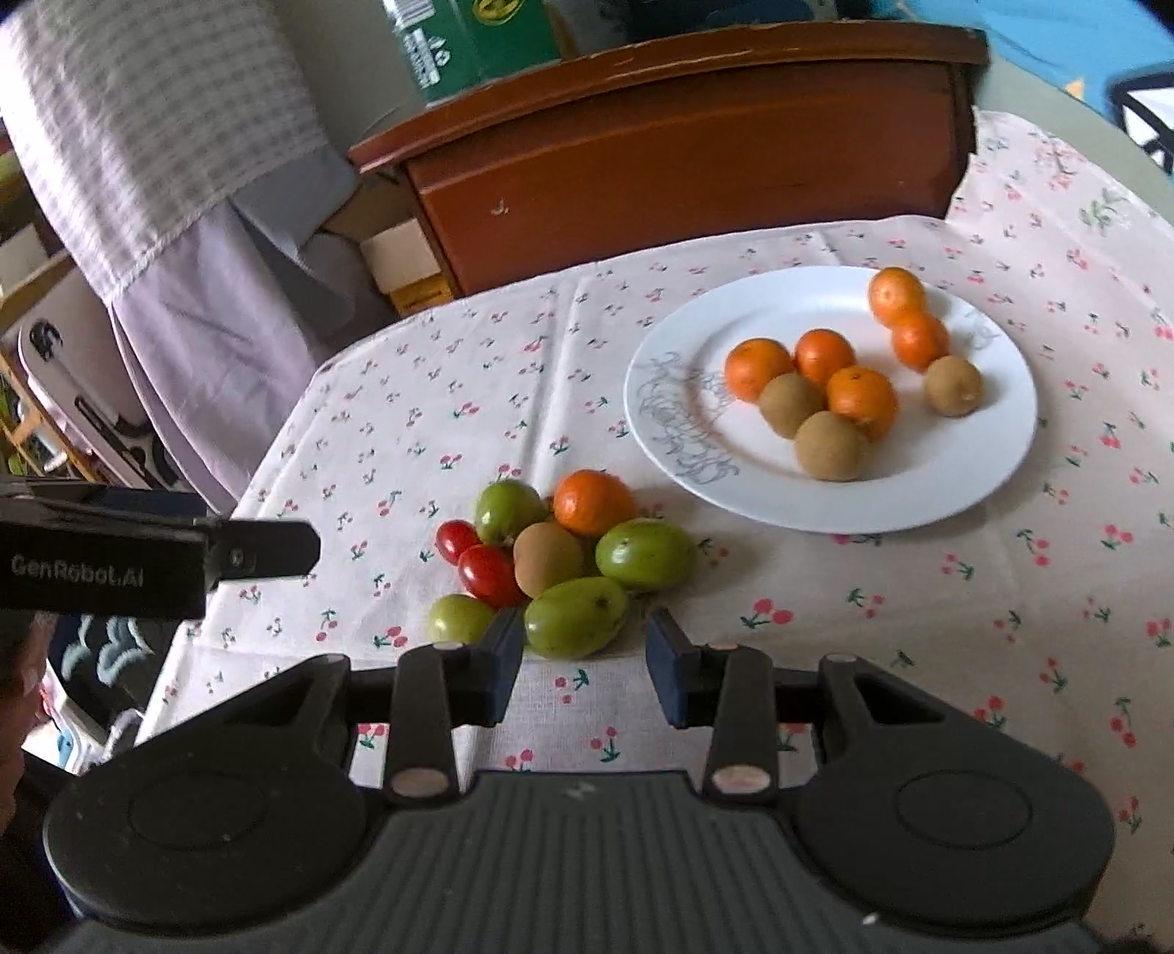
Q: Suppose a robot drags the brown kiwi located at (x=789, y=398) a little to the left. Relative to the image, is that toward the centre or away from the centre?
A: toward the centre
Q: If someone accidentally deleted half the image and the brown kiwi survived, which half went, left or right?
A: left
